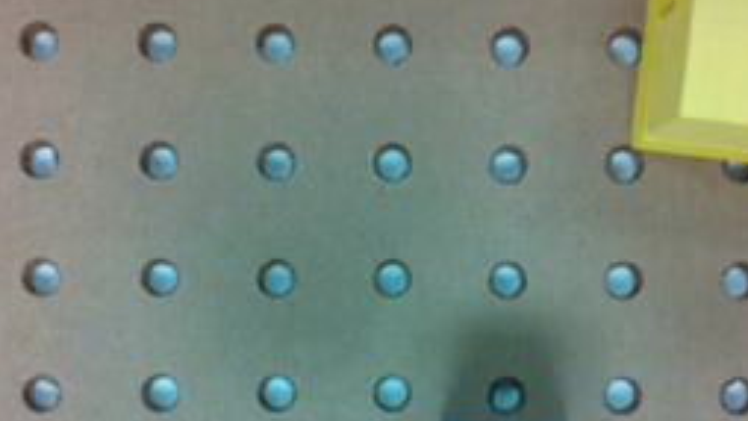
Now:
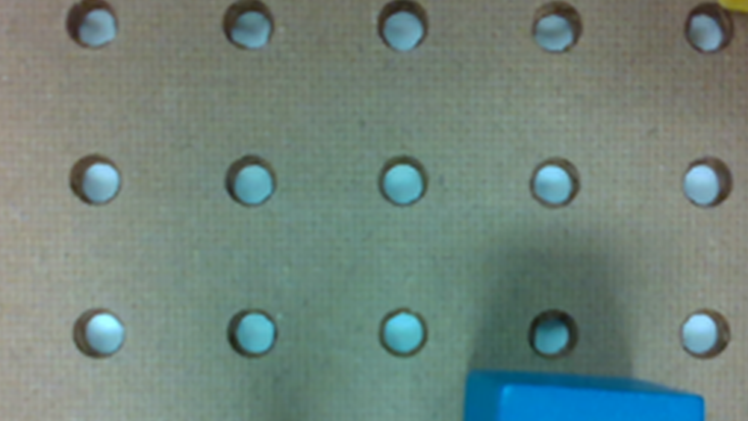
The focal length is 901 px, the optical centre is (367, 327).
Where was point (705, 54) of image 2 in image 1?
[621, 183]
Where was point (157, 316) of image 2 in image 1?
[204, 380]
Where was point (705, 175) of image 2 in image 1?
[622, 274]
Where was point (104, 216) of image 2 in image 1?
[166, 304]
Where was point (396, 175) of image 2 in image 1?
[387, 272]
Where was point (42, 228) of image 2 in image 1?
[119, 313]
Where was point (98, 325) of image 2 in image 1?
[160, 386]
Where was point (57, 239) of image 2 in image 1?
[130, 322]
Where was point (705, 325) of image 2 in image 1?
[623, 388]
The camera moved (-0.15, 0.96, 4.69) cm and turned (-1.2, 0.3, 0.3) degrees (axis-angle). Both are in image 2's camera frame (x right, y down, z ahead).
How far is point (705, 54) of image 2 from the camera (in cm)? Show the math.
Same point in image 1: (621, 183)
Lens distortion: small
Without the rotation = (621, 183) rotated by (1.2, -0.3, -0.3) degrees = (616, 162)
Disparity in y = 162 − 54 = 108 px
Pixels from centre = 162 − 327 = -165 px
Depth = (focal length × move down − pixels from centre × move ahead) / disparity = (901 × 0.96 − (-165) × 4.69) / 108 = (864.96 − (-773.85)) / 108 = 1638.81 / 108 = 15.2 cm
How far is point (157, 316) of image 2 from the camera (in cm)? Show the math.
Same point in image 1: (204, 380)
Lens distortion: small
Without the rotation = (204, 380) rotated by (1.2, -0.3, -0.3) degrees = (200, 362)
Disparity in y = 362 − 316 = 46 px
Pixels from centre = 362 − 327 = 35 px
Depth = (focal length × move down − pixels from centre × move ahead) / disparity = (901 × 0.96 − 35 × 4.69) / 46 = (864.96 − 164.15) / 46 = 700.81 / 46 = 15.2 cm
